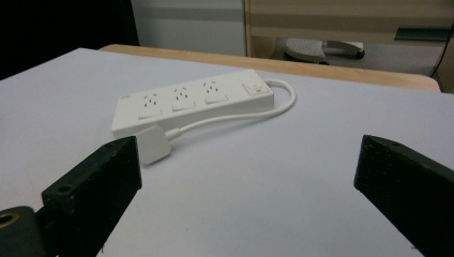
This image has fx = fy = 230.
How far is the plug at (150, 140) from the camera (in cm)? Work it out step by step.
Real size ≈ 3.6 cm
Edges: (145, 129), (158, 158)
Apparent size = sqrt((158 - 145)^2 + (158 - 129)^2) = 32 px
Distance = focal length * real size / apparent size = 230 * 3.6 / 32 = 25.9 cm
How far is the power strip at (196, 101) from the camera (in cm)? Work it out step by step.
Real size ≈ 20.8 cm
Edges: (113, 118), (268, 87)
Apparent size = sqrt((268 - 113)^2 + (118 - 87)^2) = 158 px
Distance = focal length * real size / apparent size = 230 * 20.8 / 158 = 30.3 cm
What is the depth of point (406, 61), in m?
1.677
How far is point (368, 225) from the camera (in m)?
0.184
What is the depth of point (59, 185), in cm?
6.2
